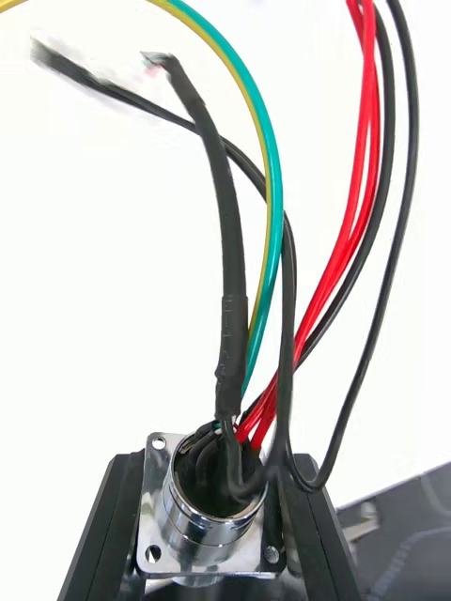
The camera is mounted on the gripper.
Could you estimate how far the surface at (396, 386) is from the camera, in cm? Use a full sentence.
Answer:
The surface at (396, 386) sits 20.2 centimeters from the camera.
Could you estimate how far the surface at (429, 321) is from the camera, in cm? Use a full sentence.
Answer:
The surface at (429, 321) sits 17.9 centimeters from the camera.
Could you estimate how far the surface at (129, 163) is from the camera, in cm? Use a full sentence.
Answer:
The surface at (129, 163) sits 14.9 centimeters from the camera.
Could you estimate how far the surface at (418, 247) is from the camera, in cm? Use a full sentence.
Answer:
The surface at (418, 247) sits 16.1 centimeters from the camera.
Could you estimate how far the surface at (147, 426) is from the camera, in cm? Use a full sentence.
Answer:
The surface at (147, 426) sits 23.5 centimeters from the camera.
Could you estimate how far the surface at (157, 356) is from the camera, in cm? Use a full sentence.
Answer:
The surface at (157, 356) sits 20.2 centimeters from the camera.
